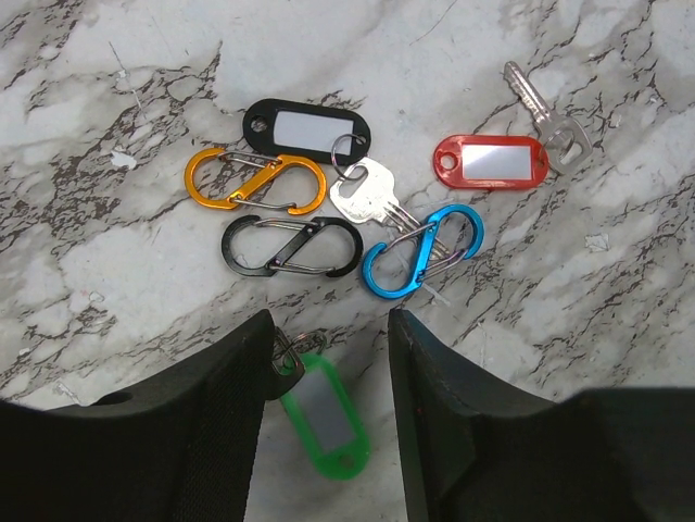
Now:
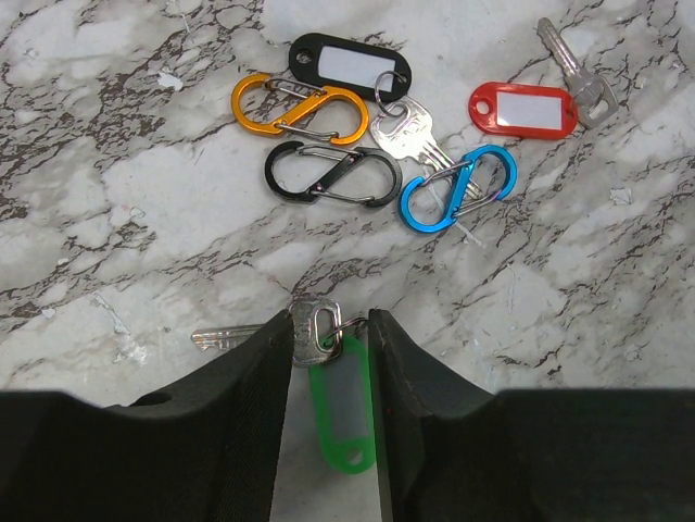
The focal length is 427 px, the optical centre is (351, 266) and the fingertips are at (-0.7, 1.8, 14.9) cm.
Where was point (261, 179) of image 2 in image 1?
[219, 255]
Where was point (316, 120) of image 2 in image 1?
[274, 188]
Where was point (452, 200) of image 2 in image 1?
[418, 262]
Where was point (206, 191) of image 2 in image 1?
[165, 271]
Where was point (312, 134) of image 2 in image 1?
[268, 206]
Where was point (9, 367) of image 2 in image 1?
out of view
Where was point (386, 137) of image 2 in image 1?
[346, 201]
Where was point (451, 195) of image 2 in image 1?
[416, 256]
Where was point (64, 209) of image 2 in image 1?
[23, 299]
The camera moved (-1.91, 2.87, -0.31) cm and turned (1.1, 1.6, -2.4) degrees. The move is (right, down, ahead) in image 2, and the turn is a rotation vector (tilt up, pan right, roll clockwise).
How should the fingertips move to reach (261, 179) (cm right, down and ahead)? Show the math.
Same point in image 1: (219, 255)
Lens distortion: small
With the camera's turn undone = (219, 255) rotated by (-1.1, -1.6, 2.4) degrees = (206, 257)
Shift in y = 257 − 179 = 78 px
Pixels from centre = 257 − 266 = -9 px
Depth = (focal length × move down − pixels from centre × move ahead) / shift = (427 × 2.87 − (-9) × (-0.31)) / 78 = (1225.49 − 2.79) / 78 = 1222.7 / 78 = 15.7 cm
Right of the camera = (x − centre x) × depth / focal length = (261 − 351) × 15.7 / 427 = -3.3 cm
Down from the camera = (y − centre y) × depth / focal length = (179 − 266) × 15.7 / 427 = -3.2 cm
Offset = (right, down, depth) − fingertips = (-3.3, -3.2, 15.7) − (-0.7, 1.8, 14.9) = (-2.6, -5.0, 0.8) cm
If I closed now, would that point be between the fingertips? no
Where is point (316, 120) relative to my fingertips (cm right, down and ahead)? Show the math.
Same point in image 1: (274, 188)
Lens distortion: small
With the camera's turn undone = (274, 188) rotated by (-1.1, -1.6, 2.4) degrees = (265, 193)
Shift in y = 193 − 120 = 73 px
Pixels from centre = 193 − 266 = -73 px
Depth = (focal length × move down − pixels from centre × move ahead) / shift = (427 × 2.87 − (-73) × (-0.31)) / 73 = (1225.49 − 22.63) / 73 = 1202.86 / 73 = 16.5 cm
Right of the camera = (x − centre x) × depth / focal length = (316 − 351) × 16.5 / 427 = -1.4 cm
Down from the camera = (y − centre y) × depth / focal length = (120 − 266) × 16.5 / 427 = -5.6 cm
Offset = (right, down, depth) − fingertips = (-1.4, -5.6, 16.5) − (-0.7, 1.8, 14.9) = (-0.7, -7.4, 1.6) cm
If I closed now, would that point be between the fingertips? no
